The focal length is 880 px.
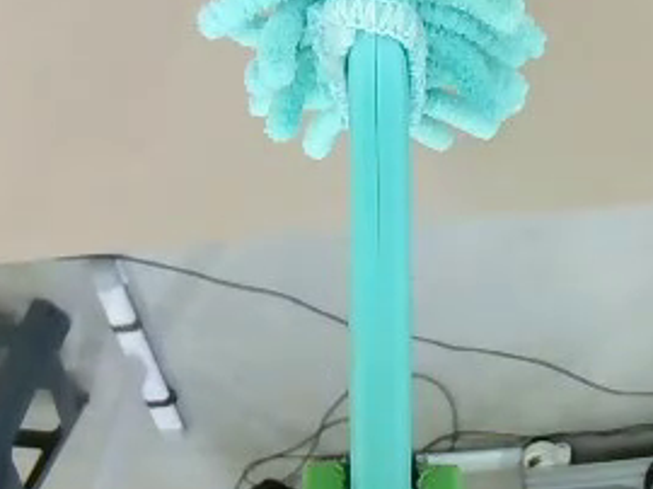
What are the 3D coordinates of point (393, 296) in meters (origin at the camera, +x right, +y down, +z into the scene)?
(0.010, 0.008, 0.134)

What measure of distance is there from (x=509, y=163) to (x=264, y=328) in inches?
52.42

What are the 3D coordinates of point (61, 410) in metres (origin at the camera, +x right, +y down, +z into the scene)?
(-0.583, 0.359, 1.847)

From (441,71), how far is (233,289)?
161.7 cm

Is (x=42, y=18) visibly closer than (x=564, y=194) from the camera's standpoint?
Yes

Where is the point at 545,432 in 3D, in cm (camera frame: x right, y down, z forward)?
(48.4, 41.5, 187.7)

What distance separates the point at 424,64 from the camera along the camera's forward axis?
5.75 inches

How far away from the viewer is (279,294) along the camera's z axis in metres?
1.748

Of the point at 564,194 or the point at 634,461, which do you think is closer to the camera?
the point at 564,194

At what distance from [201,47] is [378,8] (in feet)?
1.159

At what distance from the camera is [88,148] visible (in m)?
0.519

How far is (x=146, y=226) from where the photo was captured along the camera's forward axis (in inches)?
21.68

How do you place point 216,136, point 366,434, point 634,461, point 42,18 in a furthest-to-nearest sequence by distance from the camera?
1. point 634,461
2. point 216,136
3. point 42,18
4. point 366,434

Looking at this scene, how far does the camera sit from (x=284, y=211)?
0.536 meters

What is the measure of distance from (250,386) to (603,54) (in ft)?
5.053

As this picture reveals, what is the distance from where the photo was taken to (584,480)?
1775 millimetres

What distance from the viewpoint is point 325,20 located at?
139mm

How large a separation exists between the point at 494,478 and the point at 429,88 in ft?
6.053

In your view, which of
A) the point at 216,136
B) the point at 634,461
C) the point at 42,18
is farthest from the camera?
the point at 634,461

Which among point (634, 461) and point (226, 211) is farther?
point (634, 461)

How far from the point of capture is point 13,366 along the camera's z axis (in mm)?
1691

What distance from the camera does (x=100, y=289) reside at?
1747 millimetres

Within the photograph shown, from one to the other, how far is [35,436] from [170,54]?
156.5 cm
